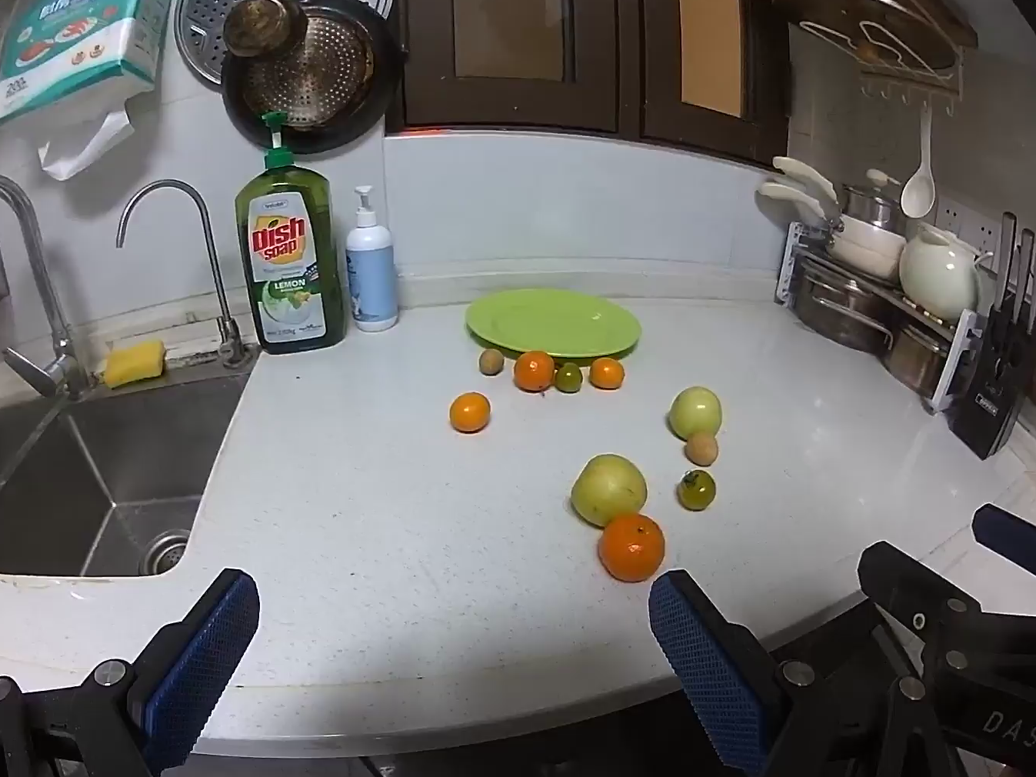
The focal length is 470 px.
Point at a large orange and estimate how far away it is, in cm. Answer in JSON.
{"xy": [631, 546], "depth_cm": 26.4}
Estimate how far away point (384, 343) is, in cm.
57.6
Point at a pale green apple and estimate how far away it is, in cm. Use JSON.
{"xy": [609, 489], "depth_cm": 29.6}
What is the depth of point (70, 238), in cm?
50.0
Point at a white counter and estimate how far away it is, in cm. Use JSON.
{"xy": [381, 501], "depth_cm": 34.8}
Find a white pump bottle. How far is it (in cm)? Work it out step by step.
Location: (372, 269)
Edges: (346, 261), (394, 256)
Size in the image = sqrt((394 - 346)^2 + (261 - 256)^2) = 48 px
True size ≈ 6.0 cm
Distance from the camera = focal length * true size / size in the image = 470 * 6.0 / 48 = 58.8 cm
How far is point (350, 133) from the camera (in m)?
0.512
